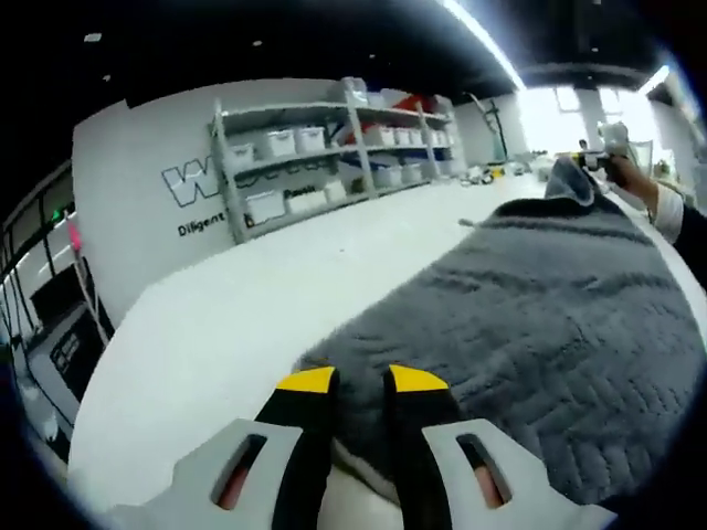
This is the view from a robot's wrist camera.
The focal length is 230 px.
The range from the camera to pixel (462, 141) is 15 ft.
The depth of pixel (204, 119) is 6 ft.
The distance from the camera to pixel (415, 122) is 11 ft.
